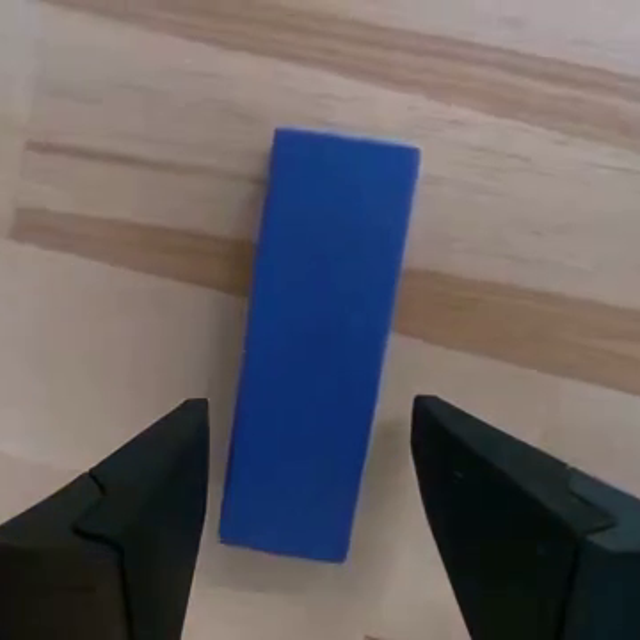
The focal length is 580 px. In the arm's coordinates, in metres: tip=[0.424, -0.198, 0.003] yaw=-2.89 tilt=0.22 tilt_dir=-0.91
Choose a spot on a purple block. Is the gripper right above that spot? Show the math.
Purple block: at (319, 344)
Where the gripper would land: (320, 420)
Offset right in the picture: about 0.000 m
Offset up in the picture: about 0.016 m
Picture right, in the arm's axes = (cos(yaw), sin(yaw)) = (cos(-2.89), sin(-2.89)) = (-0.969, -0.249)
Picture up, in the arm's axes = (-sin(yaw), cos(yaw)) = (0.249, -0.969)
Move = offset right * picture right + offset up * picture up = 0.000 * (-0.969, -0.249) + 0.016 * (0.249, -0.969) = (0.004, -0.016) m
Target = tip + move = (0.424, -0.198) + (0.004, -0.016) = (0.428, -0.214) m
Distance to move = sqrt(0.004^2 + (-0.016)^2) = 0.016 m
Lined up (within 0.02 m)? 0.016 < 0.02, so yes
